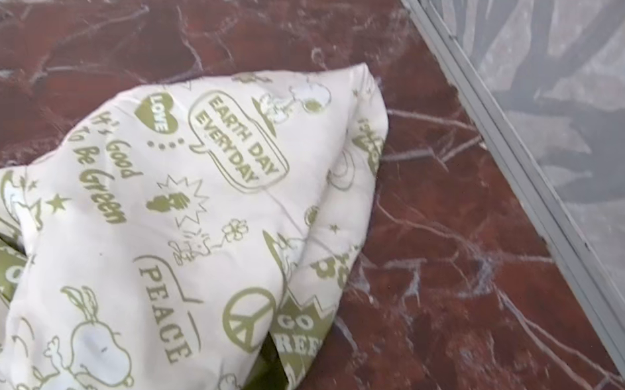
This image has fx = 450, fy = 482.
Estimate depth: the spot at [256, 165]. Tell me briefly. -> About 10.8 in.
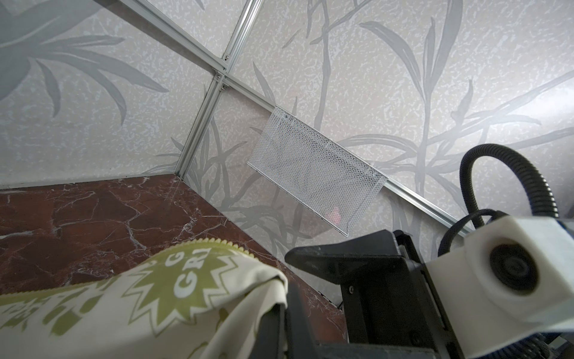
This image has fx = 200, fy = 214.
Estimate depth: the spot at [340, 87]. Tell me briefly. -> About 24.0 in.
